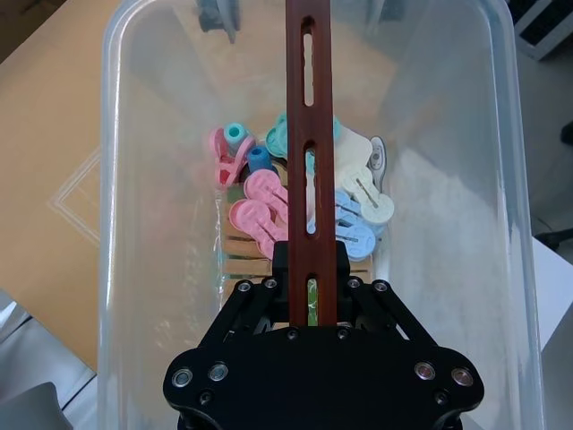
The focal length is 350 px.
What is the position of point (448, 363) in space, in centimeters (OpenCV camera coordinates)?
(5.2, 4.7, 11.1)

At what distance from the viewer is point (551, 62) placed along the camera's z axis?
118.2 cm

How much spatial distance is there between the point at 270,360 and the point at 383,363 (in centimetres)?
3.6

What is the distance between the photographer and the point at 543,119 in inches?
45.88

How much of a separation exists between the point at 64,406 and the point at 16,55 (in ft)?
1.950

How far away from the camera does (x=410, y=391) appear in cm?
10.3

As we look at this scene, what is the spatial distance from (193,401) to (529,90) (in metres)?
1.461

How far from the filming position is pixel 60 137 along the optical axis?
0.544m

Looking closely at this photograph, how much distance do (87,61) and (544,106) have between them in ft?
4.416

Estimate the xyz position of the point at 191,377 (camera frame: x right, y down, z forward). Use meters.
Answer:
(-0.029, 0.051, 0.109)

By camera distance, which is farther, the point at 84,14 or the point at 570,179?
the point at 570,179

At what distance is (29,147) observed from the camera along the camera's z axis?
0.541 metres

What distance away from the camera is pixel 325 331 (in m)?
0.123

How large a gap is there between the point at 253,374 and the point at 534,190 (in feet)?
4.402

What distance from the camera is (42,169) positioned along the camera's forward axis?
1.758 feet

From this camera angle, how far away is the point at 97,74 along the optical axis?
562 mm

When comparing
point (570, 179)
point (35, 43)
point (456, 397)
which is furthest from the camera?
point (570, 179)

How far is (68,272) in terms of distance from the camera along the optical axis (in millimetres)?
514

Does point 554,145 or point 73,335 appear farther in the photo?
point 554,145

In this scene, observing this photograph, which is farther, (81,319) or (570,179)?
(570,179)

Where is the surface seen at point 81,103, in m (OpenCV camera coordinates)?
(-0.324, -0.178, 0.553)

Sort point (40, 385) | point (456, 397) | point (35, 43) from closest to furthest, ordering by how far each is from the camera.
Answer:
point (456, 397) < point (40, 385) < point (35, 43)

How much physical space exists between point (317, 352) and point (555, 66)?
1.503m
